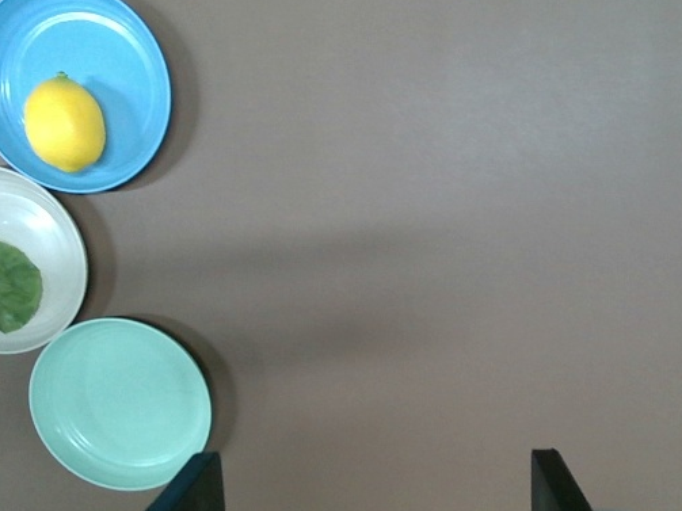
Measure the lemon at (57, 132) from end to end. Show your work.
True size ≈ 7.3 cm
Edges: (36, 154), (93, 97)
Apparent size = √((93 - 36)² + (154 - 97)²) = 81 px
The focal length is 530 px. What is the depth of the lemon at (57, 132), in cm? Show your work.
Distance from the camera = focal length · true size / apparent size = 530 · 7.3 / 81 = 47.8 cm
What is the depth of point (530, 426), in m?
0.57
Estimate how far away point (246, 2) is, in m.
0.51
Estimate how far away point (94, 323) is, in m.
0.55
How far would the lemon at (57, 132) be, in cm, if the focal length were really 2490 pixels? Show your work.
Distance from the camera = focal length · true size / apparent size = 2490 · 7.3 / 81 = 224.4 cm
